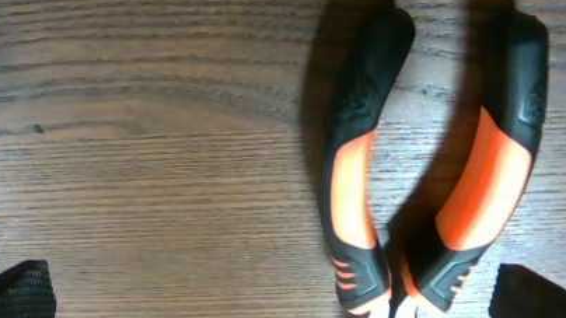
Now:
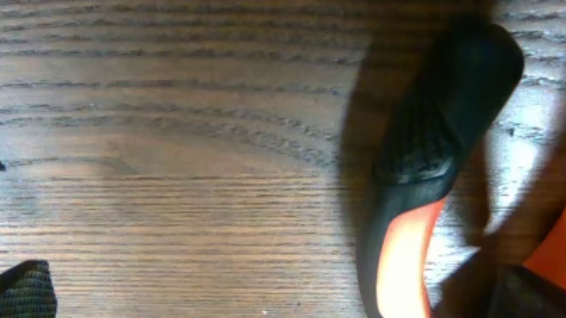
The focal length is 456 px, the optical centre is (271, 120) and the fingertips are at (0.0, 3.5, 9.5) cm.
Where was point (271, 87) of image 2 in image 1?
[249, 60]
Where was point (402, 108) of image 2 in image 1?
[342, 72]
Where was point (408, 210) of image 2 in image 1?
[348, 141]
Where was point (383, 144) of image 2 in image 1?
[330, 102]
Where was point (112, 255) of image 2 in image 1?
[124, 207]
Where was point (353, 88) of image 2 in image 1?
[308, 61]
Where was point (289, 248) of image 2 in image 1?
[266, 195]
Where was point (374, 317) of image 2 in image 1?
[332, 240]
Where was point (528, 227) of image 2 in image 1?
[448, 171]
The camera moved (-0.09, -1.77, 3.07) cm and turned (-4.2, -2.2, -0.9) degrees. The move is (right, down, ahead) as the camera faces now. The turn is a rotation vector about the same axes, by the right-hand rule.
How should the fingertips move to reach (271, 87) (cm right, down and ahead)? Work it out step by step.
Match in image 1: (249, 60)
Lens distortion: small
With the camera's turn undone = (249, 60) rotated by (4.2, 2.2, 0.9) degrees = (268, 25)
Disparity in y = 25 - 87 = -62 px
Pixels from centre = 25 - 120 = -95 px
Depth = (focal length * move down - pixels from centre * move ahead) / disparity = (456 * (-1.77) - (-95) * 3.07) / (-62) = (-807.12 - (-291.65)) / (-62) = -515.47 / (-62) = 8.3 cm
Right of the camera = (x - centre x) * depth / focal length = (271 - 271) * 8.3 / 456 = 0.0 cm
Down from the camera = (y - centre y) * depth / focal length = (87 - 120) * 8.3 / 456 = -0.6 cm
Offset = (right, down, depth) - fingertips = (0.0, -0.6, 8.3) - (0.0, 3.5, 9.5) = (0.0, -4.1, -1.2) cm
Between the fingers? no
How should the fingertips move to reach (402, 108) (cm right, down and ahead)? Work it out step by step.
Match in image 1: (342, 72)
Lens distortion: small
With the camera's turn undone = (342, 72) rotated by (4.2, 2.2, 0.9) degrees = (362, 39)
Disparity in y = 39 - 108 = -69 px
Pixels from centre = 39 - 120 = -81 px
Depth = (focal length * move down - pixels from centre * move ahead) / disparity = (456 * (-1.77) - (-81) * 3.07) / (-69) = (-807.12 - (-248.67)) / (-69) = -558.45 / (-69) = 8.1 cm
Right of the camera = (x - centre x) * depth / focal length = (402 - 271) * 8.1 / 456 = 2.3 cm
Down from the camera = (y - centre y) * depth / focal length = (108 - 120) * 8.1 / 456 = -0.2 cm
Offset = (right, down, depth) - fingertips = (2.3, -0.2, 8.1) - (0.0, 3.5, 9.5) = (2.3, -3.7, -1.4) cm
Between the fingers? no
